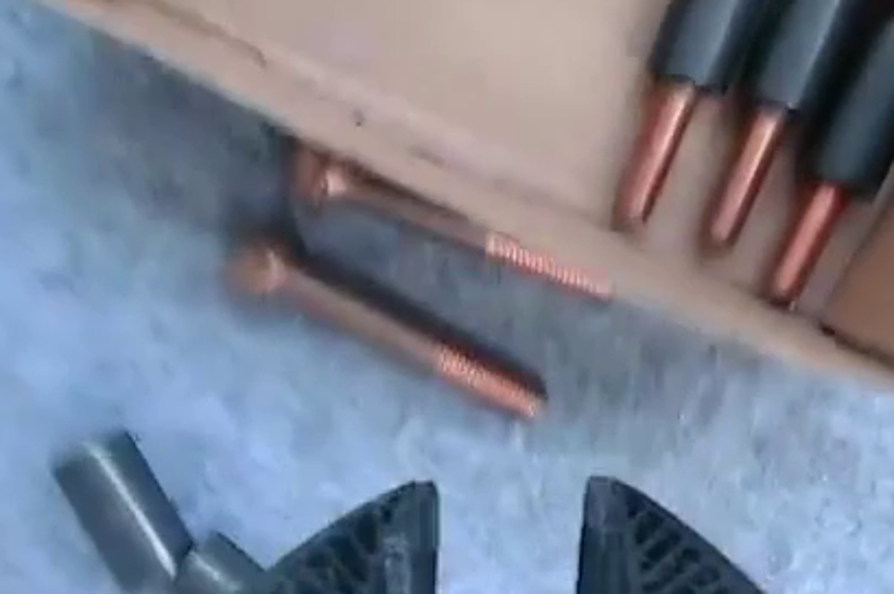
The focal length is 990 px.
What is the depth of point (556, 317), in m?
0.227
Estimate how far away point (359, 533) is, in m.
0.115
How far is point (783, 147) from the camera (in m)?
0.214
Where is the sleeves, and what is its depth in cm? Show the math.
Position in the image: (140, 520)
Edges: (84, 445), (170, 584)
Size in the image = √((170 − 84)² + (584 − 445)²) = 163 px
True size ≈ 3.7 cm
Depth = focal length × true size / size in the image = 990 × 3.7 / 163 = 22.5 cm
